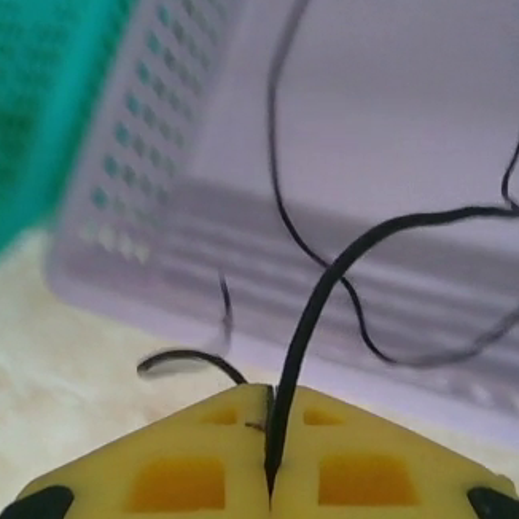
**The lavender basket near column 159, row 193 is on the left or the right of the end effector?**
left

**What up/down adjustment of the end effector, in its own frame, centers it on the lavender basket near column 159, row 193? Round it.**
down 7 centimetres

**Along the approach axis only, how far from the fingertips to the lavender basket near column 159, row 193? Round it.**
21 centimetres

